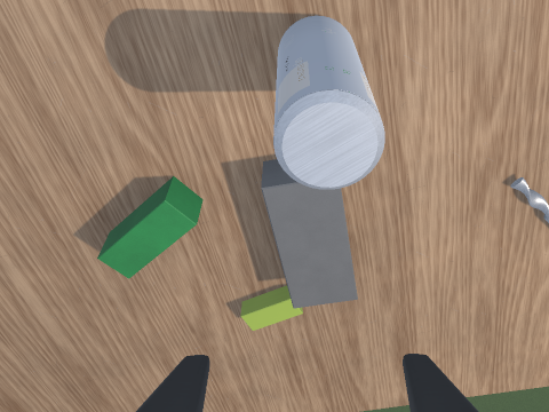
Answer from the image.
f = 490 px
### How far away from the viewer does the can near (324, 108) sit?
21.6 centimetres.

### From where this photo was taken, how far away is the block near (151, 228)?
37.6 centimetres.

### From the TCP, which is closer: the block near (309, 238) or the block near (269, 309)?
The block near (309, 238).

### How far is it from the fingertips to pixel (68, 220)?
35.3 centimetres.

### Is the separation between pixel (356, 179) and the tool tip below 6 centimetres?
No.

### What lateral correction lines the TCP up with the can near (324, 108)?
Right 0.8 centimetres.

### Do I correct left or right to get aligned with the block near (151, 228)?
Left.

